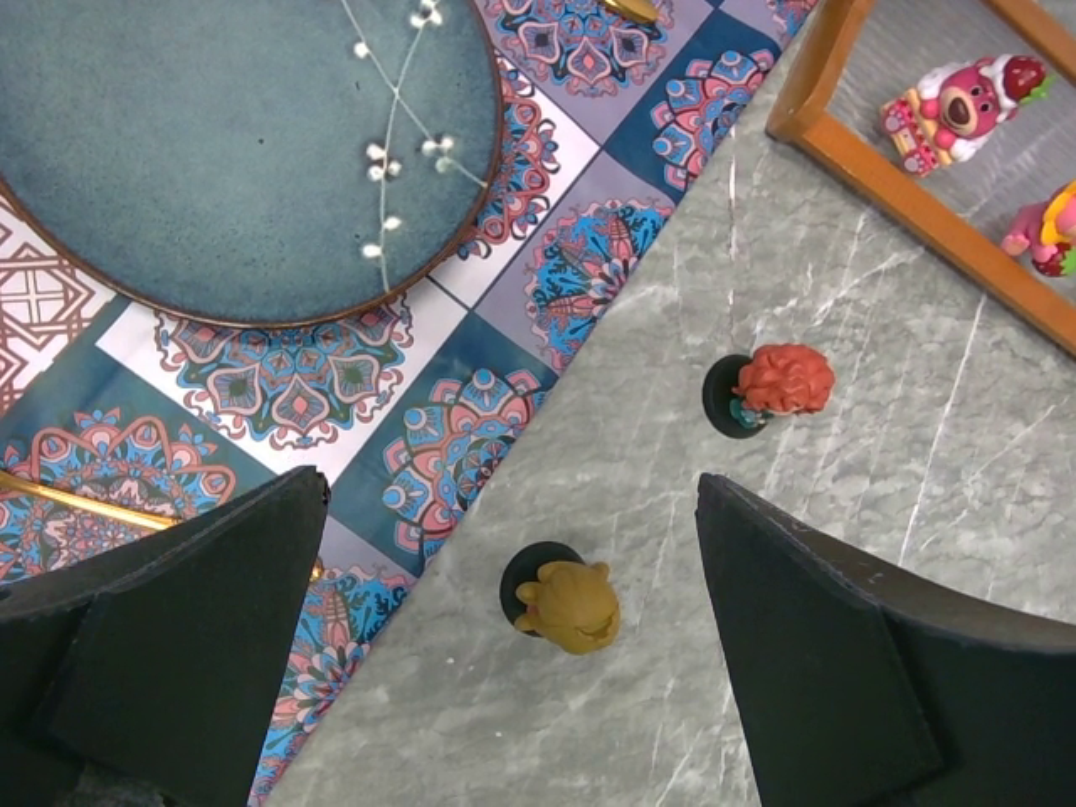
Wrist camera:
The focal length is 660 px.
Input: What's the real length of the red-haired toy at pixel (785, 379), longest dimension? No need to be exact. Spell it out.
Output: Seven centimetres.
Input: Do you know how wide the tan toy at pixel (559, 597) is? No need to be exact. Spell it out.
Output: Four centimetres.
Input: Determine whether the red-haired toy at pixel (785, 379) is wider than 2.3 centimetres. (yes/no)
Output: Yes.
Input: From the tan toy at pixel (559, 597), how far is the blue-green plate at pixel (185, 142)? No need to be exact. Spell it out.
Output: Twenty-five centimetres.
